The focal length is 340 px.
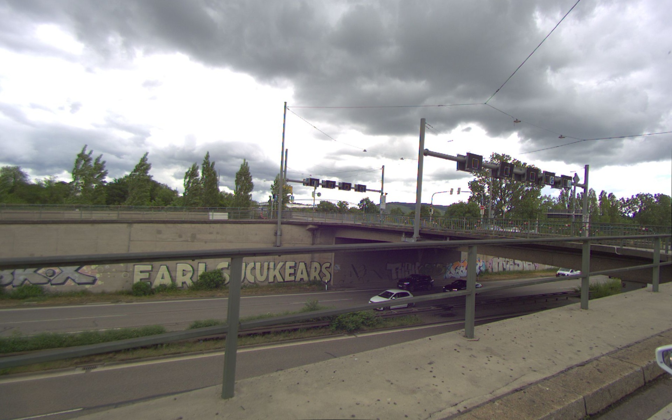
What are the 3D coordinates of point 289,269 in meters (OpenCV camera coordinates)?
(-5.16, 5.71, 36.06)

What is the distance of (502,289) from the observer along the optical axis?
3876 cm

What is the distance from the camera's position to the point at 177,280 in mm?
30674

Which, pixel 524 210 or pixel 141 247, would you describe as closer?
pixel 141 247

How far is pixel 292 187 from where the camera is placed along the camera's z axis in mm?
54625

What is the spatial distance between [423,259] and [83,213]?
3836 cm

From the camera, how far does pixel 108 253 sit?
1107 inches

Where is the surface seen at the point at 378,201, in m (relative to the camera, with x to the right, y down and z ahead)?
(7.46, -1.89, 63.62)

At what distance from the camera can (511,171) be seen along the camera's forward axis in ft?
105

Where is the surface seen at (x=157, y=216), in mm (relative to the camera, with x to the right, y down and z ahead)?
(-19131, 395, 36427)

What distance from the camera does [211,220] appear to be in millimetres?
32186

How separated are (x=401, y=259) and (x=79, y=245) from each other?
109 feet

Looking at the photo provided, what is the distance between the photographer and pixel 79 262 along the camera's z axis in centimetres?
2721

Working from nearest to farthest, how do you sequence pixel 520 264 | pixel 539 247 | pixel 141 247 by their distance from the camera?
pixel 539 247 < pixel 141 247 < pixel 520 264

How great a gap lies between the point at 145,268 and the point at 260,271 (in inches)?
398

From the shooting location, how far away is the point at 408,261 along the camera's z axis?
44.4m

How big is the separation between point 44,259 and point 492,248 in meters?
32.3

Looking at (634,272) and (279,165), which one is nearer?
(634,272)

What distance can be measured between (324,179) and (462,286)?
2931cm

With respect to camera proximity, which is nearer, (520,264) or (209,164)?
(209,164)

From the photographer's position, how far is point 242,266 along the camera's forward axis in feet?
110

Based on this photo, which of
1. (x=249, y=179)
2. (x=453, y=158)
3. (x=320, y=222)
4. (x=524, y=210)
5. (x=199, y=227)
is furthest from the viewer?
(x=524, y=210)

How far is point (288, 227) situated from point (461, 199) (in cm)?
5051
